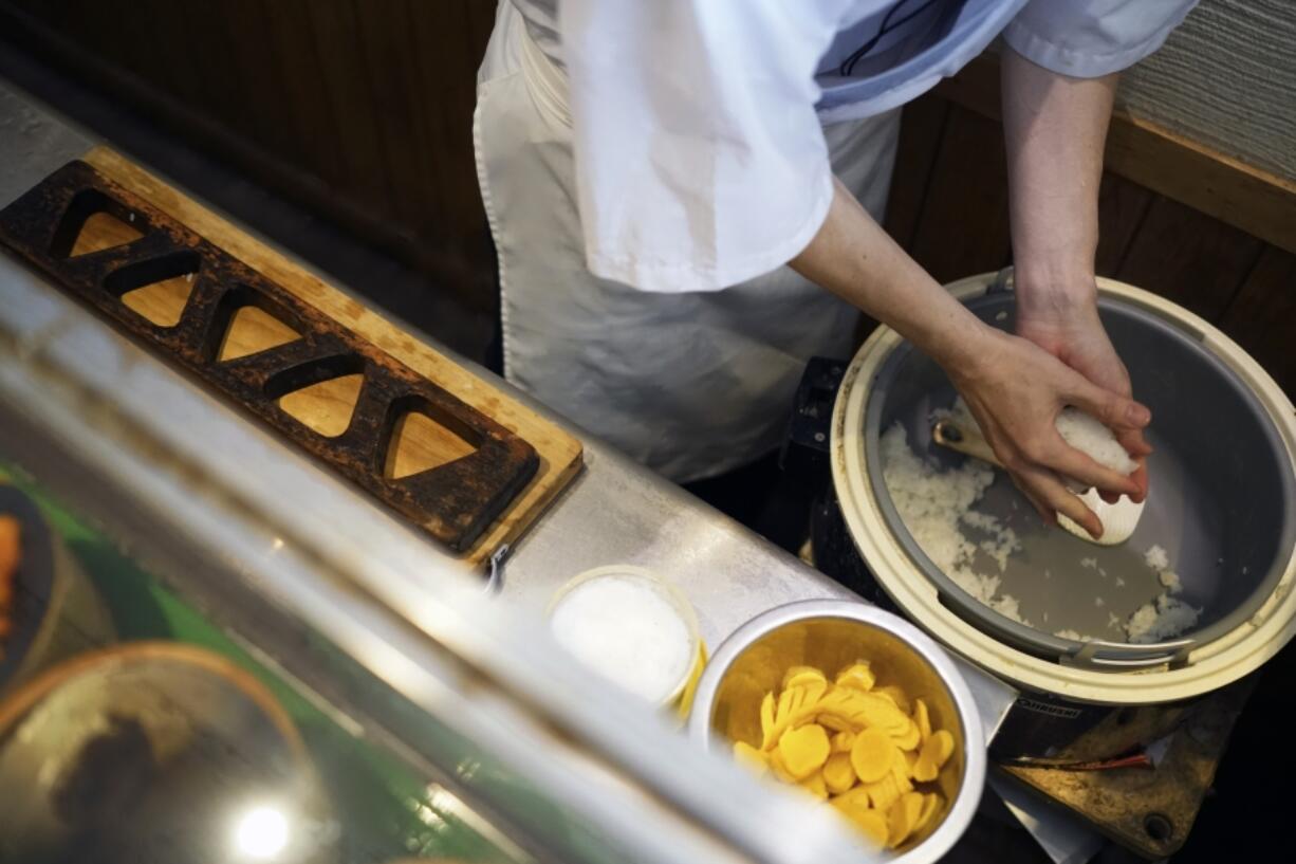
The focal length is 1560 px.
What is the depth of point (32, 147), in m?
1.19
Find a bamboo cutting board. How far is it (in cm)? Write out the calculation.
Position in the image: (343, 388)
Edge pixels: (86, 162), (552, 497)
Size in the image = √((552 − 86)² + (497 − 162)²) = 574 px
Actual size ≈ 40.1 cm
Depth = focal length × actual size ÷ size in the image = 1560 × 40.1 ÷ 574 = 109.0 cm
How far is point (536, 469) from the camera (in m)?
1.04
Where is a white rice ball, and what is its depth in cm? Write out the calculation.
Position in the image: (1094, 440)
Edge pixels: (1059, 414), (1133, 470)
Size in the image = √((1133 − 1059)² + (470 − 414)²) = 93 px
Actual size ≈ 6.8 cm
Depth = focal length × actual size ÷ size in the image = 1560 × 6.8 ÷ 93 = 114.1 cm
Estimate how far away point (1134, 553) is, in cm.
124.1
